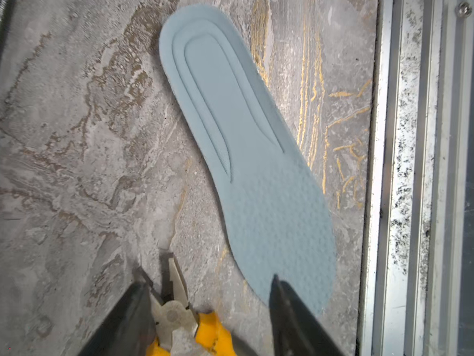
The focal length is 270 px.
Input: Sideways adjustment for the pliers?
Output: left 0.027 m
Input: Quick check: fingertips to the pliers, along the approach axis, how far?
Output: 0.059 m
